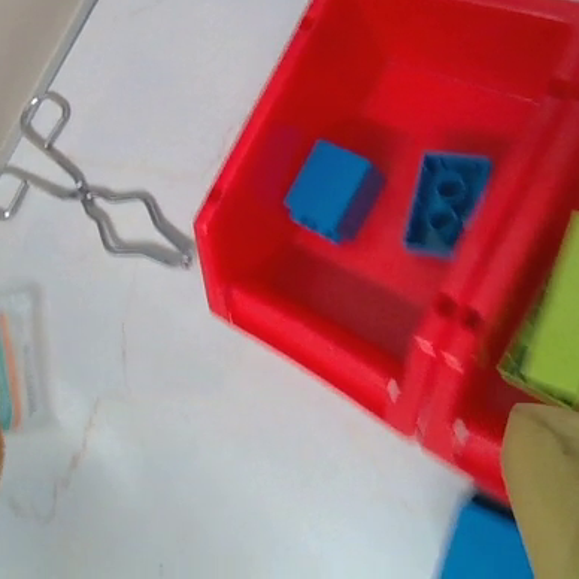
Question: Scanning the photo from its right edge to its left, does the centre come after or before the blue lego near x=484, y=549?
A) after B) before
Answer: A) after

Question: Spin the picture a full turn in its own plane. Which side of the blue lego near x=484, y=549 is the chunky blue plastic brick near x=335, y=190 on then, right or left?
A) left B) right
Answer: A) left

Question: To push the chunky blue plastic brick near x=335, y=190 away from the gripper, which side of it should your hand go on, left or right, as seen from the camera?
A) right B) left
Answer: B) left

